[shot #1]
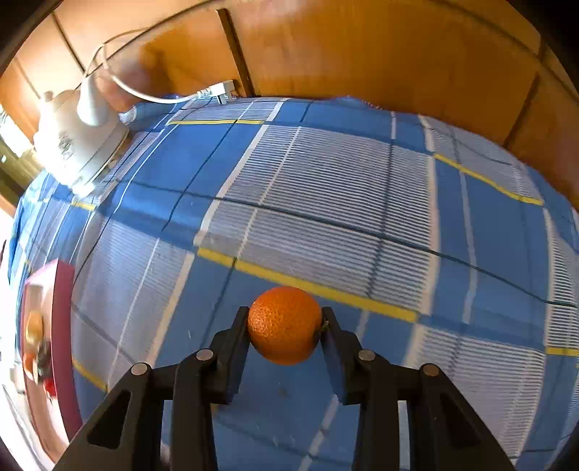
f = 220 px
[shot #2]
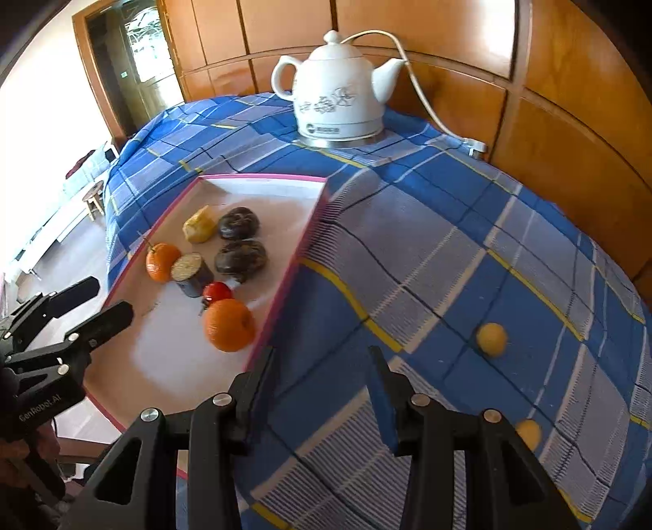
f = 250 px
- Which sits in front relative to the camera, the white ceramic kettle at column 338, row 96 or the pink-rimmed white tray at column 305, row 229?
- the pink-rimmed white tray
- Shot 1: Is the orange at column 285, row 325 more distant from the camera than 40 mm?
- yep
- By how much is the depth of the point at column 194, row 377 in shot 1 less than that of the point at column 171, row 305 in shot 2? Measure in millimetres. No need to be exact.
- 147 mm
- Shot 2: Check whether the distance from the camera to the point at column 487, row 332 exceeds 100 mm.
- yep
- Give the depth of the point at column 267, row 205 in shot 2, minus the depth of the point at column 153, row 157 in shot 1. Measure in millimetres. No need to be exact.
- 63 mm
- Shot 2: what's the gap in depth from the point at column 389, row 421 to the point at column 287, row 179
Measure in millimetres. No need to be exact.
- ~206 mm
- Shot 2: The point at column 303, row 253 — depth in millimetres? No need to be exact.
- ~222 mm
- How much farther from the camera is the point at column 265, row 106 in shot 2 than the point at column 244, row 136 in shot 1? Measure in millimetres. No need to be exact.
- 367 mm
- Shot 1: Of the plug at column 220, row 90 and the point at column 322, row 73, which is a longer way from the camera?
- the plug at column 220, row 90
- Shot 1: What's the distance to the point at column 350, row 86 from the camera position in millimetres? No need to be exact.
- ~211 mm
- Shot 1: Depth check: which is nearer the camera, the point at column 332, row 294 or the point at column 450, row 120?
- the point at column 332, row 294
